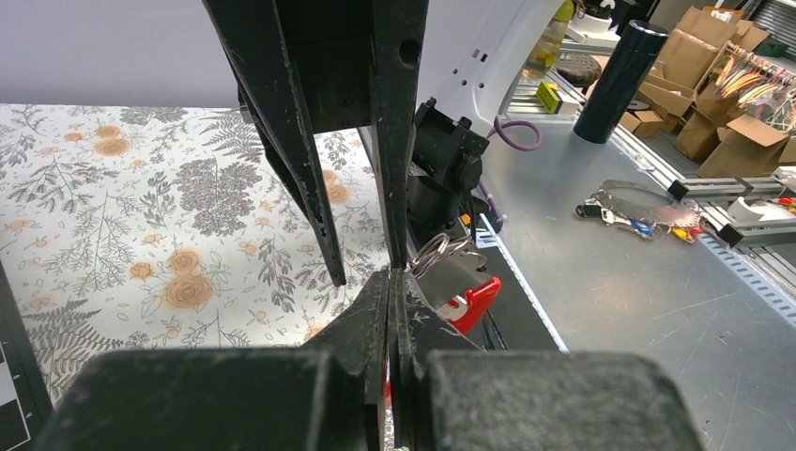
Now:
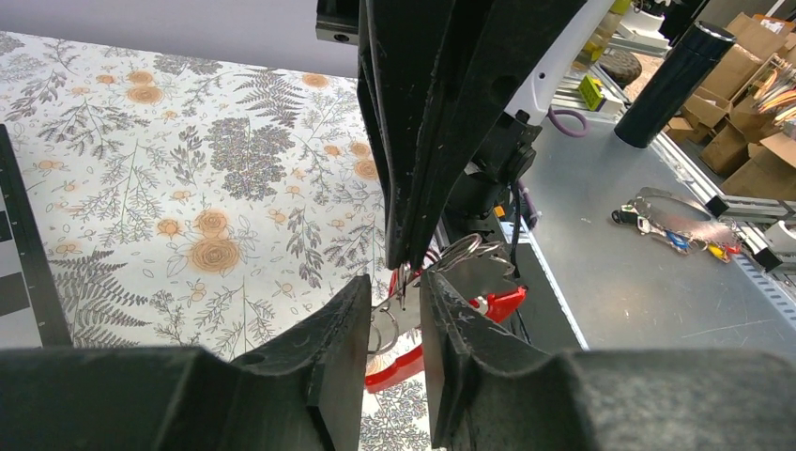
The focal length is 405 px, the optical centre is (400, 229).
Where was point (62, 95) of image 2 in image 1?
[31, 156]
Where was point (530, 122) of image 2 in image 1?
[473, 129]
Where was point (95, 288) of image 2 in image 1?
[70, 337]
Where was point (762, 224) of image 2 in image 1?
[724, 202]
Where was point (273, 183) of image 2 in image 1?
[242, 217]
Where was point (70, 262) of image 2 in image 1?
[45, 315]
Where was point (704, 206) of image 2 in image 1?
[666, 191]
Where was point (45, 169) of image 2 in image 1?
[17, 229]
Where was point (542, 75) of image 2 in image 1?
[481, 85]
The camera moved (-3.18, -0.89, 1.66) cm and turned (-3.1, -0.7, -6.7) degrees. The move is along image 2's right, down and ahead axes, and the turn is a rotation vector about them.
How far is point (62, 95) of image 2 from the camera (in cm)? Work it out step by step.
Same point in image 1: (31, 156)
Lens distortion: small
Without the rotation = (31, 156) rotated by (3.1, 0.7, 6.7) degrees = (47, 91)
Disparity in x = 47 - 62 = -15 px
Pixels from centre = 47 - 400 = -353 px
Depth = (focal length * move right - pixels from centre * move ahead) / disparity = (405 * (-3.18) - (-353) * 1.66) / (-15) = (-1287.9 - (-585.98)) / (-15) = -701.92 / (-15) = 46.8 cm
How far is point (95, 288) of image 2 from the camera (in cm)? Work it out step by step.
Same point in image 1: (70, 337)
Lens distortion: small
Without the rotation = (70, 337) rotated by (3.1, 0.7, 6.7) degrees = (73, 275)
Disparity in x = 73 - 95 = -22 px
Pixels from centre = 73 - 400 = -327 px
Depth = (focal length * move right - pixels from centre * move ahead) / disparity = (405 * (-3.18) - (-327) * 1.66) / (-22) = (-1287.9 - (-542.82)) / (-22) = -745.08 / (-22) = 33.9 cm
